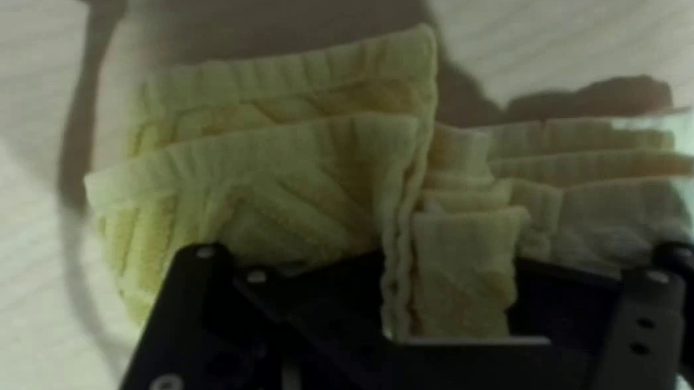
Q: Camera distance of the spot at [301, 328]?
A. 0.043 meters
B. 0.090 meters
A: B.
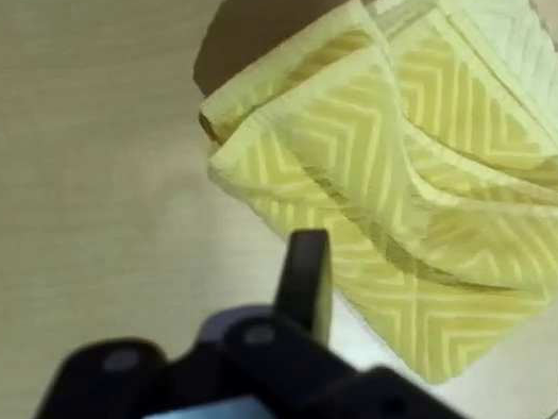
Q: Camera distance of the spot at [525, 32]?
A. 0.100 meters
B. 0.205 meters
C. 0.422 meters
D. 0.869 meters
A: C.
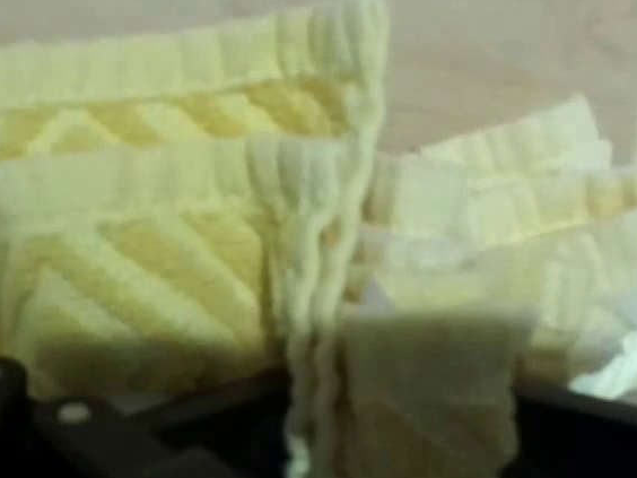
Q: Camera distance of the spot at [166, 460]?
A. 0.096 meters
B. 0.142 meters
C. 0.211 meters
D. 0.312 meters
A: A.
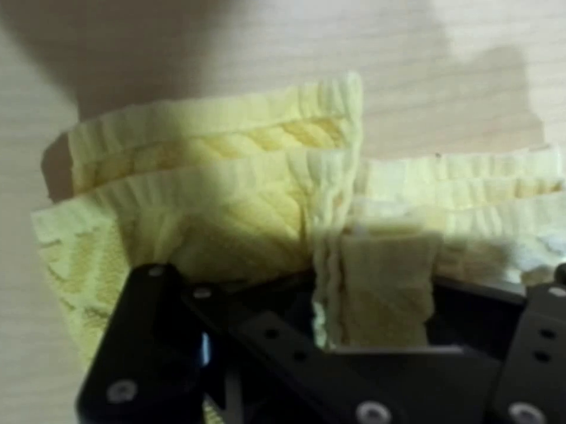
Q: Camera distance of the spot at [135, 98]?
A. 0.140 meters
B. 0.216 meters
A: A.
